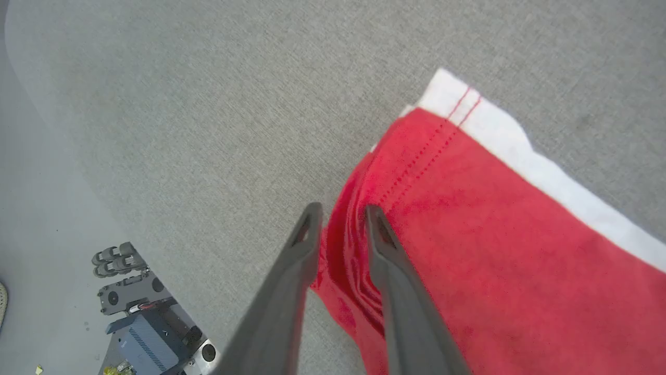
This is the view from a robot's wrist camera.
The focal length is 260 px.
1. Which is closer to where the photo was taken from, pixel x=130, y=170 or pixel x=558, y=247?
pixel x=558, y=247
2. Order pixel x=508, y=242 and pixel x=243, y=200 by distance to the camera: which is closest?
pixel x=508, y=242
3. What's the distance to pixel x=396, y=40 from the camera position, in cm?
15.2cm
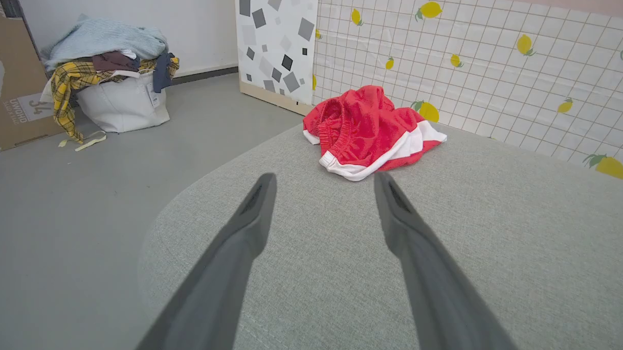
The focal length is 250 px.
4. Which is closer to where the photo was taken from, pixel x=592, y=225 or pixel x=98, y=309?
pixel x=592, y=225
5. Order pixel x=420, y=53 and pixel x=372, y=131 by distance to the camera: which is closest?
pixel x=372, y=131
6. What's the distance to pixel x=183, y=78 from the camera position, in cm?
167.4cm
